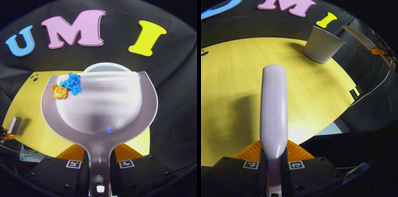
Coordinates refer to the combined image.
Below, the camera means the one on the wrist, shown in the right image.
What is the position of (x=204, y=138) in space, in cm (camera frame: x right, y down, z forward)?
(-24.8, 13.4, 10.5)

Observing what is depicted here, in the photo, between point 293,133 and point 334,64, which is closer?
point 293,133

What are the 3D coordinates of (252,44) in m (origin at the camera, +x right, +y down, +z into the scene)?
(-0.225, -0.340, 0.342)

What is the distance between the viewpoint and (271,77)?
0.405ft

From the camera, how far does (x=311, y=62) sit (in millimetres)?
453

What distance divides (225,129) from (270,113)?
0.574ft

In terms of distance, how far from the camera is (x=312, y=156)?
3.38 inches

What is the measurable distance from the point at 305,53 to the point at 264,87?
0.459m

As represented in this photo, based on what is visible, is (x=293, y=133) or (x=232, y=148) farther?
(x=293, y=133)

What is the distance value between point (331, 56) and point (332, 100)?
0.299 meters

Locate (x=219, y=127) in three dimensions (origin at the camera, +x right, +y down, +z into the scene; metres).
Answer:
(-0.204, 0.092, 0.147)

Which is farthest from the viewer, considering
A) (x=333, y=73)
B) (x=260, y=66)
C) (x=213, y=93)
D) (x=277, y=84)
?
(x=333, y=73)

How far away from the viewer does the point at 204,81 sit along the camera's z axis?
0.535ft

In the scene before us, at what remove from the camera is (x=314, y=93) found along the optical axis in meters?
0.347

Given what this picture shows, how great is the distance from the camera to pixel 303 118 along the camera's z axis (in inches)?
10.82

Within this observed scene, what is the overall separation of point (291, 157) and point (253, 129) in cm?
15.9

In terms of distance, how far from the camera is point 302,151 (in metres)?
0.099

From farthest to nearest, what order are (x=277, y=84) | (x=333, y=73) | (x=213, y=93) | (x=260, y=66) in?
(x=333, y=73), (x=260, y=66), (x=213, y=93), (x=277, y=84)

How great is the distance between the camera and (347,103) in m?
0.430

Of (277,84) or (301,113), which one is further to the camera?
(301,113)

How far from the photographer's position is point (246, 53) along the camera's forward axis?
0.969ft

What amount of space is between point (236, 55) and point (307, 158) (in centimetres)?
45.6

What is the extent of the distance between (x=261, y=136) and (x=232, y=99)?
0.185 metres
